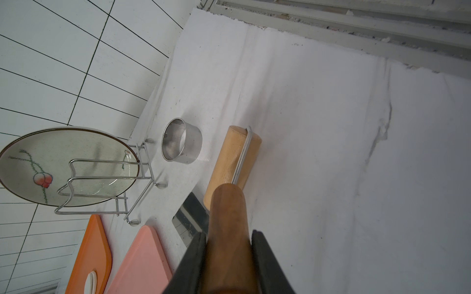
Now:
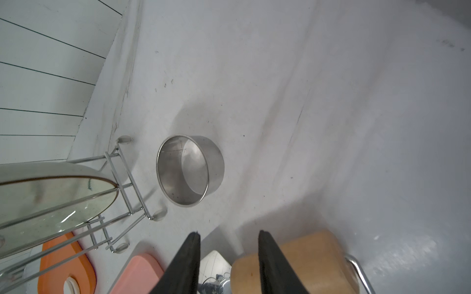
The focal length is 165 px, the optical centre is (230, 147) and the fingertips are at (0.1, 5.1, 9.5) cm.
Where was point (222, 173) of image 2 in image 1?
[200, 144]
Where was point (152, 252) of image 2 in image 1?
[154, 222]
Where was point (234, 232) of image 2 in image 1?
[205, 184]
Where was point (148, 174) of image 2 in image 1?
[159, 161]
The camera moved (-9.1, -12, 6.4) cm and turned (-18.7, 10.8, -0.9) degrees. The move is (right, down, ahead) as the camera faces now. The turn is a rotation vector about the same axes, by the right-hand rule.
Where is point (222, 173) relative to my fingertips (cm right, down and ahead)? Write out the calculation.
Match in image 1: (200, 144)
Lens distortion: small
With the camera's turn undone = (200, 144) rotated by (18.7, -10.8, 0.9) degrees = (163, 85)
Parallax in y = 85 - 173 = -88 px
Pixels from centre = 85 - 147 = -62 px
Depth = (focal length * move down - pixels from centre * move ahead) / parallax = (165 * (-12) - (-62) * 6.4) / (-88) = (-1980 - (-396.8)) / (-88) = -1583.2 / (-88) = 18.0 cm
Right of the camera ~ -0.9 cm
Down from the camera ~ 2.6 cm
Offset = (right, down, depth) - fingertips = (-0.9, 2.6, 18.0) - (0.1, 5.1, 9.5) = (-1.0, -2.5, 8.5) cm
Would closing now pinch that exact spot? no
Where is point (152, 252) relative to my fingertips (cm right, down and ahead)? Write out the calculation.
Match in image 1: (154, 222)
Lens distortion: small
With the camera's turn undone = (154, 222) rotated by (18.7, -10.8, 0.9) degrees = (121, 167)
Parallax in y = 167 - 252 = -85 px
Pixels from centre = 167 - 147 = 20 px
Depth = (focal length * move down - pixels from centre * move ahead) / parallax = (165 * (-12) - 20 * 6.4) / (-85) = (-1980 - 128) / (-85) = -2108 / (-85) = 24.8 cm
Right of the camera ~ -11.8 cm
Down from the camera ~ 14.7 cm
Offset = (right, down, depth) - fingertips = (-11.8, 14.7, 24.8) - (0.1, 5.1, 9.5) = (-11.9, 9.6, 15.3) cm
Would closing now pinch that exact spot? no
